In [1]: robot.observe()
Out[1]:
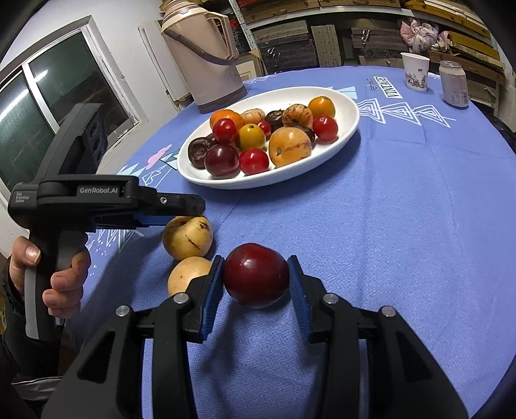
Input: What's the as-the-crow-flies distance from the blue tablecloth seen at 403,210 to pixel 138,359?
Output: 200 mm.
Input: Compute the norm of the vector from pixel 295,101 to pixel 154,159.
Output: 326 mm.
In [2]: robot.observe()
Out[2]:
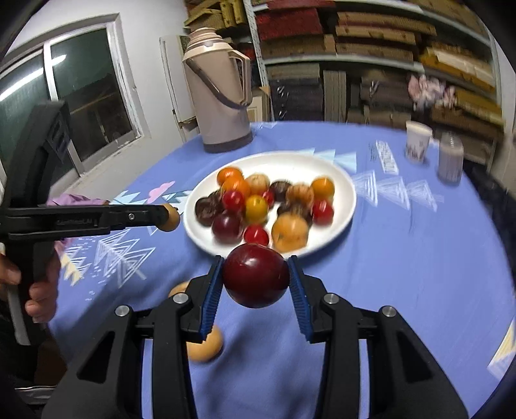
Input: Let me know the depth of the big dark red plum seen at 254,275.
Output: 102 mm.
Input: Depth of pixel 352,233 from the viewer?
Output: 243 mm.
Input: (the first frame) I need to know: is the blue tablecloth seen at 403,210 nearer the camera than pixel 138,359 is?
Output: Nope.
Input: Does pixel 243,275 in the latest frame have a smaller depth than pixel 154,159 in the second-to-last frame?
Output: Yep.
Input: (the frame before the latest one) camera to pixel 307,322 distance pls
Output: 69 mm.
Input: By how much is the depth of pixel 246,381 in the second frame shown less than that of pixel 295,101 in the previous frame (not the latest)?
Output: 176 mm.
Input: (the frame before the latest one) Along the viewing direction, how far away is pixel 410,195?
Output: 138 mm.
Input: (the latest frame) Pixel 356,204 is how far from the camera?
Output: 284 mm.
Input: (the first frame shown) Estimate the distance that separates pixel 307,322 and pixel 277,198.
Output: 137 mm.
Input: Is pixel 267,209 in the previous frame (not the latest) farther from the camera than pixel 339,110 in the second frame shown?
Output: Nope.
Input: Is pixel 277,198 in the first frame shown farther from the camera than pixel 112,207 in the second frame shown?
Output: Yep.
